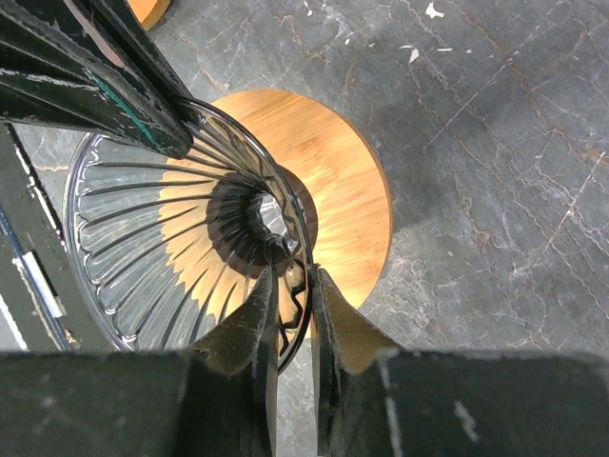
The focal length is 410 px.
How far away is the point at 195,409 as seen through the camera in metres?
0.04

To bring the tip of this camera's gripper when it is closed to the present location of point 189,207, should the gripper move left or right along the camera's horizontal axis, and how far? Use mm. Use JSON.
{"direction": "left", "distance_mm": 52}

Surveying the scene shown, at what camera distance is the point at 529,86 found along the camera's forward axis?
22.7 centimetres

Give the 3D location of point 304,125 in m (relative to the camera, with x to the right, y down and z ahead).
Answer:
(0.000, -0.044, 0.177)

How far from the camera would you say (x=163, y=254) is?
193 mm

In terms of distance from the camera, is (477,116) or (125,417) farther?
(477,116)

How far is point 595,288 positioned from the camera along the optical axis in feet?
0.77

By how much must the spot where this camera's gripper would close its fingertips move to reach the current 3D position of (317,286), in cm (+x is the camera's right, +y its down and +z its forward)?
(0.6, 0.0, -2.7)

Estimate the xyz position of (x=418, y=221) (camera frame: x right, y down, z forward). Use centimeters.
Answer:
(7.2, -0.5, 26.2)

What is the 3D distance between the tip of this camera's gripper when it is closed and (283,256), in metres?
0.05

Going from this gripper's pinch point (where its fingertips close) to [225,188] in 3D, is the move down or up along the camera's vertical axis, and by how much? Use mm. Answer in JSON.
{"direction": "up", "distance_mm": 36}

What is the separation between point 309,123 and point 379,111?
0.10 meters

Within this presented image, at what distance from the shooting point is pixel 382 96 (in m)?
0.26

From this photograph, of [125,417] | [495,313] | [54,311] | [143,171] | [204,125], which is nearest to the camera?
[125,417]

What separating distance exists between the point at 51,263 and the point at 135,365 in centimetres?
42.5

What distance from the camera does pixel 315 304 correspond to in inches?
4.35

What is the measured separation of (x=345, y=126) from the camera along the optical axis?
172 mm

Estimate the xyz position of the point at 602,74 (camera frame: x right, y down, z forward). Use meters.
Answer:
(0.156, -0.080, 0.214)

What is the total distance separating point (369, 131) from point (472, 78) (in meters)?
0.07

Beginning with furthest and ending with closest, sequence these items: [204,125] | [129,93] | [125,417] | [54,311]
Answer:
[54,311] > [204,125] > [129,93] > [125,417]

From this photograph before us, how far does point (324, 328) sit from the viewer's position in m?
0.09

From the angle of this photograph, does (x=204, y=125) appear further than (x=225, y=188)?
No

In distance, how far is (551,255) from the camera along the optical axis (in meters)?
0.24

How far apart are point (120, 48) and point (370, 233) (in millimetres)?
114

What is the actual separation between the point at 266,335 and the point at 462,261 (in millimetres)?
201

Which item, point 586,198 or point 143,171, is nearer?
point 143,171

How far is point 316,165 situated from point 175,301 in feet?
0.30
